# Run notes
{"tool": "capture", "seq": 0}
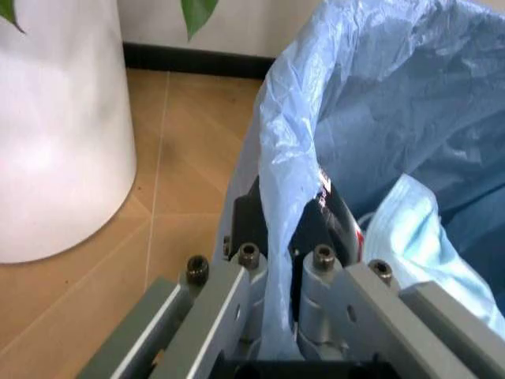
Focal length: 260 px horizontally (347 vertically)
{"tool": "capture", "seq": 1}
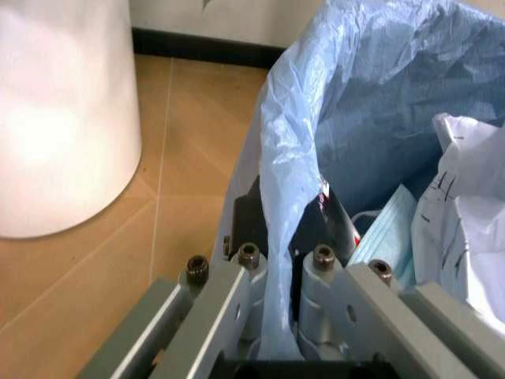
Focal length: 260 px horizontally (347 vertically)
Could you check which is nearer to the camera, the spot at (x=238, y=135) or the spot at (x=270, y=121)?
spot at (x=270, y=121)
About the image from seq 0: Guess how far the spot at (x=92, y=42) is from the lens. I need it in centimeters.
36.0
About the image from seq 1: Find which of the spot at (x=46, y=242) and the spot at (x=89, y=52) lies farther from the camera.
spot at (x=46, y=242)
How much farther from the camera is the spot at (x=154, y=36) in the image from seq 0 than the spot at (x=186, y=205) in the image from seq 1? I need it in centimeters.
23.9
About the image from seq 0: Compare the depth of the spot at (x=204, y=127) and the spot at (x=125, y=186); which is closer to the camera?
spot at (x=125, y=186)
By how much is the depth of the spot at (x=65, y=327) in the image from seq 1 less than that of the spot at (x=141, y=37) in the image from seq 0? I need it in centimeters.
39.3
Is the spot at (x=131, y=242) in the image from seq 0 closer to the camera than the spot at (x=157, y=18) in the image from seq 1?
yep
